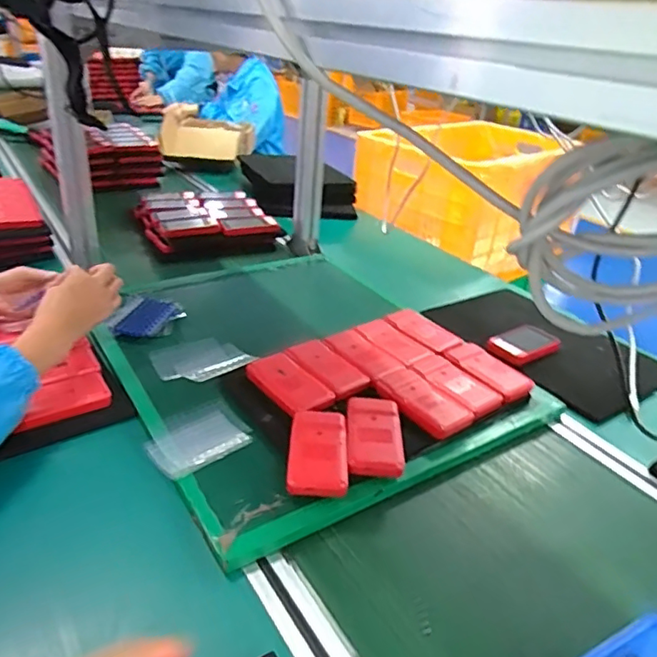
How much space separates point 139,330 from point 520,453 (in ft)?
1.862

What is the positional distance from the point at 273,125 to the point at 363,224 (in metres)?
1.138

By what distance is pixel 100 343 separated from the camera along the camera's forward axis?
0.805 meters

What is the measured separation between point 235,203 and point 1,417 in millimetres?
870

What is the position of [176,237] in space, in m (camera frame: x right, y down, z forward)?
(-0.327, -0.196, 1.207)

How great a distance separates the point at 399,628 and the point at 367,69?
0.451 metres

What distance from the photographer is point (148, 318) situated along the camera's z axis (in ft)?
2.853

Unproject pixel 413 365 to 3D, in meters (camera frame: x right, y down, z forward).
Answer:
(0.121, 0.052, 0.796)

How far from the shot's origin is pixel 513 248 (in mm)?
316

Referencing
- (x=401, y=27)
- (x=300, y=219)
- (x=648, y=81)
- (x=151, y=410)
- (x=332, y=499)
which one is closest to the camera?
(x=648, y=81)

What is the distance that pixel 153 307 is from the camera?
911 millimetres

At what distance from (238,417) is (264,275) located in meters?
0.486

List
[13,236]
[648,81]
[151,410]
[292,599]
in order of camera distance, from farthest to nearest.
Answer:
[13,236], [151,410], [292,599], [648,81]

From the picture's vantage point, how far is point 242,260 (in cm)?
117.1

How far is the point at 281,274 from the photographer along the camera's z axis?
113.5cm

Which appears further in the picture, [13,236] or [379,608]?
[13,236]

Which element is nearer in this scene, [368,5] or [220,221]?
[368,5]

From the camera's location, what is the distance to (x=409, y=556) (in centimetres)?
54.6

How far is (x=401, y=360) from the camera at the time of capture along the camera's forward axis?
80.1 centimetres

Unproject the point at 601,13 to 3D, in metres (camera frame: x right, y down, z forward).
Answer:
(0.093, -0.108, 0.192)

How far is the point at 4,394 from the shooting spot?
0.602m

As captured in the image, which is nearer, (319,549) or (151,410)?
(319,549)

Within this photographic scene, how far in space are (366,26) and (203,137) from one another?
69.99 inches
